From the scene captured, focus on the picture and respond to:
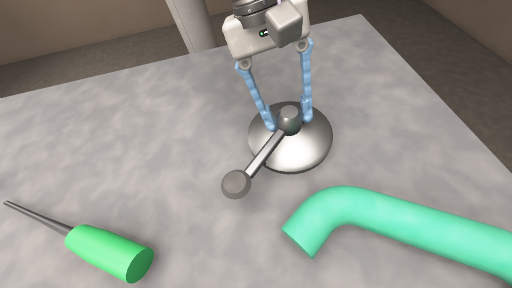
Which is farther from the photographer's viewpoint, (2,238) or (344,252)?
(2,238)

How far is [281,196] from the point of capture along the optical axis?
0.323 metres

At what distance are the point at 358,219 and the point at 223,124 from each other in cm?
29.0

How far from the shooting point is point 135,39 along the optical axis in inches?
87.52

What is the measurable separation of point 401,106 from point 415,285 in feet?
0.962

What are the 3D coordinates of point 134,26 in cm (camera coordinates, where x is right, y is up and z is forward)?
(-136.4, 131.9, 223.5)

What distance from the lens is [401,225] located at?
0.248m

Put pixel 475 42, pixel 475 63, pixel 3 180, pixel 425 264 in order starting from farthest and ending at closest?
pixel 475 42, pixel 475 63, pixel 3 180, pixel 425 264

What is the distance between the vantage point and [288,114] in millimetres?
316

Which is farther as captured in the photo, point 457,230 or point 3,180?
point 3,180

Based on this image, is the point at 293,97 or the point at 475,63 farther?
the point at 475,63

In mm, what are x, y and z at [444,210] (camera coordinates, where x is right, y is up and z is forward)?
(268, -95, 283)

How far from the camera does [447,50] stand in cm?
153.3

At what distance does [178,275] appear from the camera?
0.284 metres

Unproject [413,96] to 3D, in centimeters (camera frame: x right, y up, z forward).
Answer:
(30.8, 9.3, 39.0)

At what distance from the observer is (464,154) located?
0.320 metres

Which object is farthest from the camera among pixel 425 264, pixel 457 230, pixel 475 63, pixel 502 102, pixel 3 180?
pixel 475 63

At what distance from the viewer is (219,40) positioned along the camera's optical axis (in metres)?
2.001

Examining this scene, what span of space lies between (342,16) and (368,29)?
1801 millimetres

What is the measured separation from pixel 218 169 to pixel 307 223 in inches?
7.03

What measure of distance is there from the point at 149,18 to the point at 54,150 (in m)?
2.364

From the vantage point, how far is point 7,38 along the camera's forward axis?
2110 mm

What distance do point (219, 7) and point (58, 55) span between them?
1906 millimetres
